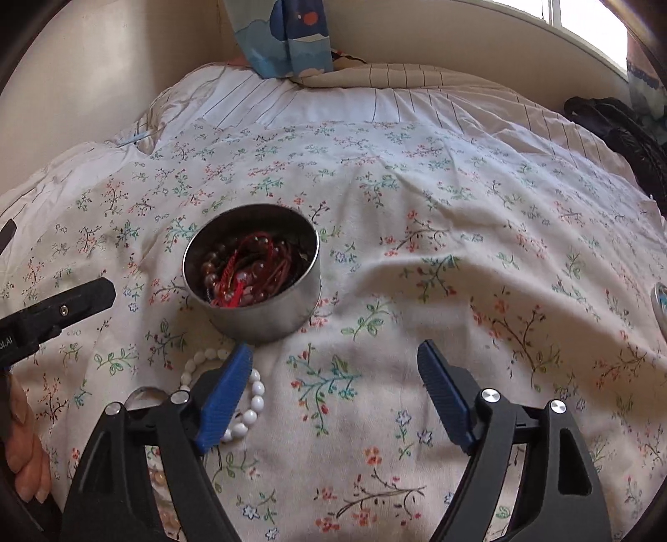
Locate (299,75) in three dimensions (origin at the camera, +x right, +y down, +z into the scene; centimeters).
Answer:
(-11.7, -68.2, 64.9)

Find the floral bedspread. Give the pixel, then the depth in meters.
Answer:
(458, 208), 0.204 meters

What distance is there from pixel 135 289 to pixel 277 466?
8.04 inches

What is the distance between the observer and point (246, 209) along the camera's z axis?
19.6 cm

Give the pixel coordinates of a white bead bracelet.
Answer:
[249,400]

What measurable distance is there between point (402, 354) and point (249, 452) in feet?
0.36

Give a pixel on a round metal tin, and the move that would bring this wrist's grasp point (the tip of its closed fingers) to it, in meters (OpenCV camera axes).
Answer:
[267,321], offset (-0.044, -0.011, 0.027)

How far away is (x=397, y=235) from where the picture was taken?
0.710 ft

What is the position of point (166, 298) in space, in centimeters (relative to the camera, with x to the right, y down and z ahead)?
(-14.2, 1.5, 18.2)

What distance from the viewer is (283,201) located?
0.26 m

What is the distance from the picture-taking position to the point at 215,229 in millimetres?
188

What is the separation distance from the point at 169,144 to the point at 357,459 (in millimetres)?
633

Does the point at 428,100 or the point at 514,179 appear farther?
the point at 428,100

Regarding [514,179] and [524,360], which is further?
[514,179]

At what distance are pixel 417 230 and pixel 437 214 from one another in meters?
0.03

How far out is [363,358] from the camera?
0.15 metres

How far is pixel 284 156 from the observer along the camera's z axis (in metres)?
0.34

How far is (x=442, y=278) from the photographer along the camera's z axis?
168 millimetres

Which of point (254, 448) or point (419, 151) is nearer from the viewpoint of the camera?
point (254, 448)

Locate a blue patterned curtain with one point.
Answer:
[283,37]

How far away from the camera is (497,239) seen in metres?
0.19
